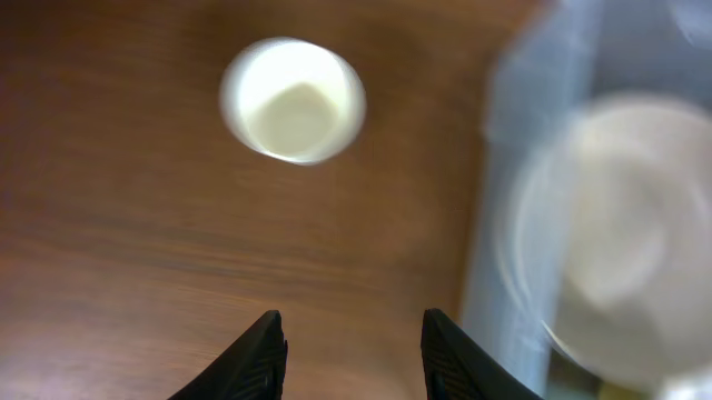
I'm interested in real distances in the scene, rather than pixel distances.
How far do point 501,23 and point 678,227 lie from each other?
23.5 cm

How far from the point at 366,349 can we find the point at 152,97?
277mm

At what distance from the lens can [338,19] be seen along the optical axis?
0.32m

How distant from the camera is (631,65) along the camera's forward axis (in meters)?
0.32

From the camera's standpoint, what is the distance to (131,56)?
11.74 inches

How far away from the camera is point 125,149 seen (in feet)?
0.96

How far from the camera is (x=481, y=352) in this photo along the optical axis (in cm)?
6.9

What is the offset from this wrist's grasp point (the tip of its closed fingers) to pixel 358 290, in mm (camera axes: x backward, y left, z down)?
(-213, -2, 43)

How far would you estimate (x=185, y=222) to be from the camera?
296mm

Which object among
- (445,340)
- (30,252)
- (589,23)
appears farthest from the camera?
(30,252)

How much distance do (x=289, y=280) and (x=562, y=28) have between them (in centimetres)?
25.9

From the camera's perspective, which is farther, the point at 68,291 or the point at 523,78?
the point at 523,78

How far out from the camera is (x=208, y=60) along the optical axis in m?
0.30

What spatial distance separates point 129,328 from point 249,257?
4.30 inches

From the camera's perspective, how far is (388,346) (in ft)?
1.01

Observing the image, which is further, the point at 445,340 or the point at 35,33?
the point at 35,33

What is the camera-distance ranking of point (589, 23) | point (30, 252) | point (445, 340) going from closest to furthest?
point (445, 340) → point (589, 23) → point (30, 252)

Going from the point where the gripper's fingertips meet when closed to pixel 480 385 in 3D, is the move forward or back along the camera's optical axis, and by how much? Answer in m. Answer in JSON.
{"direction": "back", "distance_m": 0.037}

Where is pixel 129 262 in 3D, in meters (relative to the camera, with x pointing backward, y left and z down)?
(-0.289, 0.184, 0.050)

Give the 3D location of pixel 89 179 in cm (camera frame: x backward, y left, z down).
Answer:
(-28.9, 21.7, -1.7)

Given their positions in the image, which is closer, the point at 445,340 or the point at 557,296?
the point at 445,340

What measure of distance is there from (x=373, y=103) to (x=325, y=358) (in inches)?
8.74

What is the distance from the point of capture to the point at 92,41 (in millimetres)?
295

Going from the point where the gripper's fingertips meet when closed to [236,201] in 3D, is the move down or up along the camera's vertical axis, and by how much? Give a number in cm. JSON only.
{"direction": "up", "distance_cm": 3.3}

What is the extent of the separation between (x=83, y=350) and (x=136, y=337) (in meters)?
0.04

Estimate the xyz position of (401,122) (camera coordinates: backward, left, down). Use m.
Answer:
(-0.320, -0.038, -0.069)

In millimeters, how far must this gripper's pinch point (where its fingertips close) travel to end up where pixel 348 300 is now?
218
